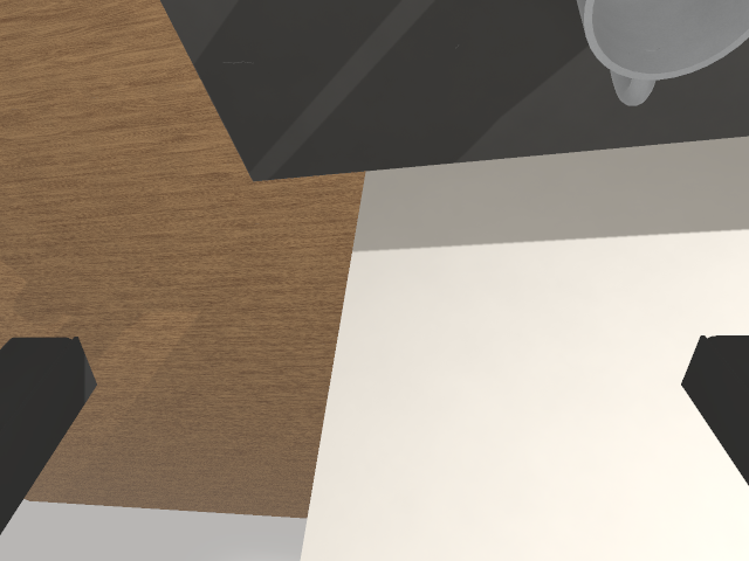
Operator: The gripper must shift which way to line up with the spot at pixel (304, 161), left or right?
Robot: left
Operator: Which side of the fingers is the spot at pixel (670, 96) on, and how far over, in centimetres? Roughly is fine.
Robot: 18 centimetres right
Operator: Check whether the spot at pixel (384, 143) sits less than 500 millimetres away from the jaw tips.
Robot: yes
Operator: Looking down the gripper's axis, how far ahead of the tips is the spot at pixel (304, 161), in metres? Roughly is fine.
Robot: 0.33 metres
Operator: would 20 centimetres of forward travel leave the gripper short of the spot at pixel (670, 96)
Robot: yes
